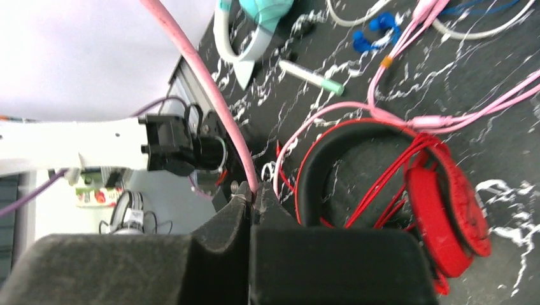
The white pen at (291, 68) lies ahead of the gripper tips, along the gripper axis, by 27.0 cm.
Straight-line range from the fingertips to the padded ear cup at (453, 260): 15.0 cm.
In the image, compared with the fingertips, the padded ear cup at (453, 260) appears lower.
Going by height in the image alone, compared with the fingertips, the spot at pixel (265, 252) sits lower.
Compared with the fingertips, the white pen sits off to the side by 4.2 cm to the right.
